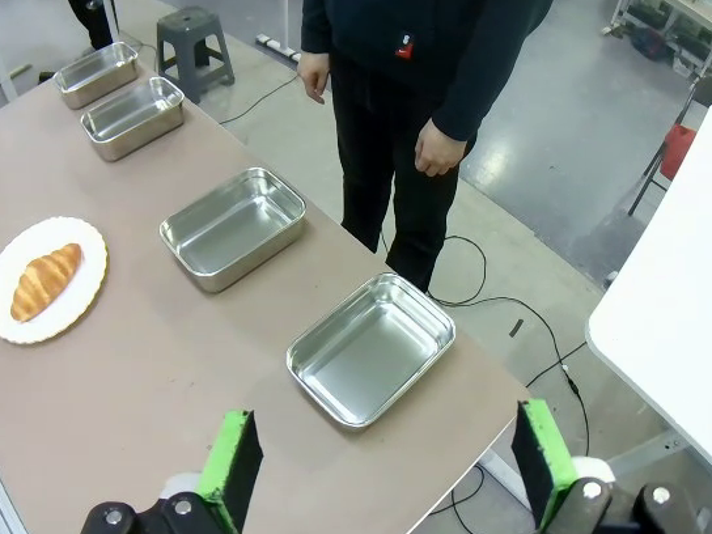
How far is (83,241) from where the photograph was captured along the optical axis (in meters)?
0.645

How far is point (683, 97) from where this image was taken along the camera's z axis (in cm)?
286.4

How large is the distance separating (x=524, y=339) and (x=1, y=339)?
1.551m

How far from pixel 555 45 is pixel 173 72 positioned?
2.600 meters

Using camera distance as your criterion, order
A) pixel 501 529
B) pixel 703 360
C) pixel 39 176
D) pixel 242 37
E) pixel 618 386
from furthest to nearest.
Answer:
pixel 242 37 > pixel 618 386 > pixel 501 529 > pixel 39 176 > pixel 703 360

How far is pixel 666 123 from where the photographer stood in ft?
8.481

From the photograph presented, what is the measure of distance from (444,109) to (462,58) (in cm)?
11.1

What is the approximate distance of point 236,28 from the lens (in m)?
2.835

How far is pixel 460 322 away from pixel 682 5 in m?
2.444

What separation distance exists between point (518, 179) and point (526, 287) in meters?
0.615

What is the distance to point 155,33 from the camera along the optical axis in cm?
272.3

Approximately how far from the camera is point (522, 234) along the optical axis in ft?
6.218

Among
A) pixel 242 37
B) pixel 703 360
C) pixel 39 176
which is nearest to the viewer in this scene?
pixel 703 360

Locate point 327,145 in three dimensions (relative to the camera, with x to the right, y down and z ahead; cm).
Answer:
(-13.2, -56.6, 216.4)

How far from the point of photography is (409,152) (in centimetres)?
102.7

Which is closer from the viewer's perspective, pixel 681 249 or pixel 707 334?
pixel 707 334

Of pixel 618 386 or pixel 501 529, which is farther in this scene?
pixel 618 386

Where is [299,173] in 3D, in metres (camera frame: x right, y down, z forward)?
(-0.249, -0.411, 2.042)

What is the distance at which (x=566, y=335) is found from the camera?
1.630 meters

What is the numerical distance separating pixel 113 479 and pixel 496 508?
1.193 m

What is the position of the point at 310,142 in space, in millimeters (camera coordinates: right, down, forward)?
(-213, -589, 2173)

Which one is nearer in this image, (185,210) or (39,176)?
(185,210)

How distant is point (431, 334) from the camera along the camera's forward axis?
1.917 ft
